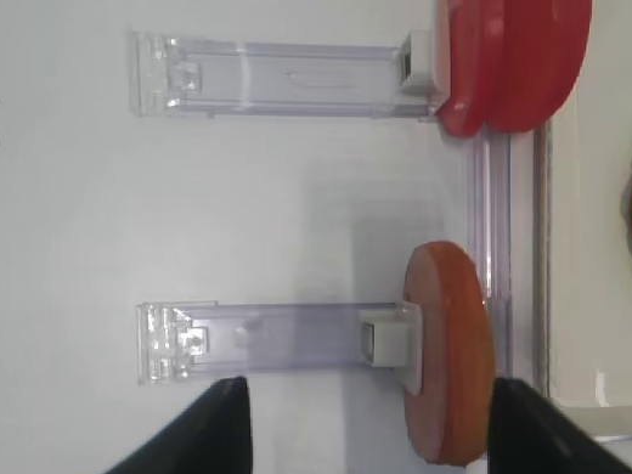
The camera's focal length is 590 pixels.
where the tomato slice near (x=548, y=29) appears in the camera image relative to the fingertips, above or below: Above.
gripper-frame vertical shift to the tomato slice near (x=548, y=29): Up: 70 mm.
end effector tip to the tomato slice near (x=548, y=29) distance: 182 mm.
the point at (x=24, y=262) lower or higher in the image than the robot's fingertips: Higher.
